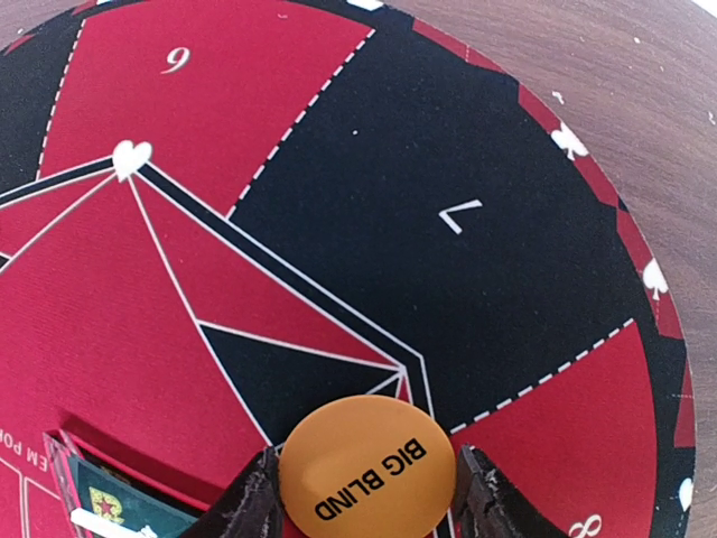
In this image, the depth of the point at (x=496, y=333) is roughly 4.1 in.
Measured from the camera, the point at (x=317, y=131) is 4.5 in away.
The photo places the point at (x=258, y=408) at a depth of 3.8 in.
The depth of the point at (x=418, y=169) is 4.4 in.
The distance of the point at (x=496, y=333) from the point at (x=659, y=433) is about 3.2 in.
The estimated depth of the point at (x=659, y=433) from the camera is 3.9 in.
